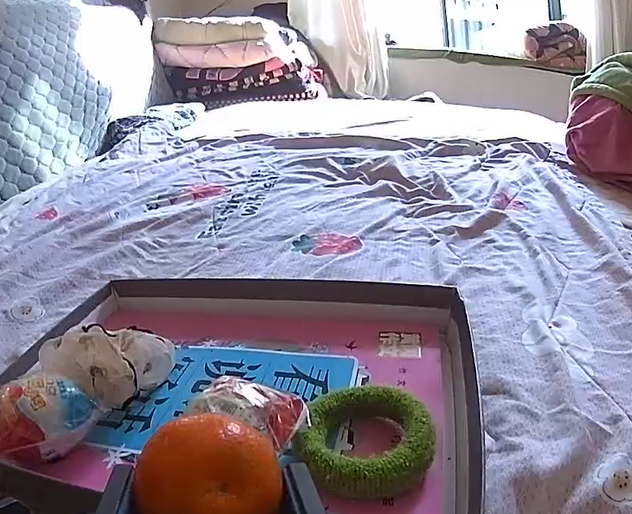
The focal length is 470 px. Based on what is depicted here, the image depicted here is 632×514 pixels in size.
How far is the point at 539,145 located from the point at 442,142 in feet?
0.670

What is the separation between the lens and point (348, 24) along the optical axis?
2.408m

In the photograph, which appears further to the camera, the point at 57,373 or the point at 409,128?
the point at 409,128

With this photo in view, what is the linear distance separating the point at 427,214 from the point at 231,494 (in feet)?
1.741

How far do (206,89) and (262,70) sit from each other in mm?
247

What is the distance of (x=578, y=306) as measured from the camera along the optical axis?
0.385 m

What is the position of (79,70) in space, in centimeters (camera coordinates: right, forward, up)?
(-67.4, 123.9, 60.9)

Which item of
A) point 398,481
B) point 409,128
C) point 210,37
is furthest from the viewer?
point 210,37

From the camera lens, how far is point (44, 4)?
1128mm

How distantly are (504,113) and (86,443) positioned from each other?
5.019ft

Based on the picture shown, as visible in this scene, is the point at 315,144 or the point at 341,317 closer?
the point at 341,317

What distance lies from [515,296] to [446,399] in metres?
0.170

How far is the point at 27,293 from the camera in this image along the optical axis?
0.426m

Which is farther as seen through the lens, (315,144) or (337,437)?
(315,144)

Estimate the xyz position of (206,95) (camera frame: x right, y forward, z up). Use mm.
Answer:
(-427, 1895, 703)

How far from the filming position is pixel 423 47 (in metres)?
2.682

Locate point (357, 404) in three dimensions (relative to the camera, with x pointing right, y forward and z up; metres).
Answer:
(0.025, 0.251, -0.080)

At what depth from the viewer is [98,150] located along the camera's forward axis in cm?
128.6

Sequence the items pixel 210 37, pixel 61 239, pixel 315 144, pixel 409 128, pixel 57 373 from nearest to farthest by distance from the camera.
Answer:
pixel 57 373 → pixel 61 239 → pixel 315 144 → pixel 409 128 → pixel 210 37

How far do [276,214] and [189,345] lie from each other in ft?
0.914

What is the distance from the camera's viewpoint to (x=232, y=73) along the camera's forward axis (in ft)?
6.094

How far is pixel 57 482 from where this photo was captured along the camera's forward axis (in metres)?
0.177

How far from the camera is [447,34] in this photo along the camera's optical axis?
314.8cm
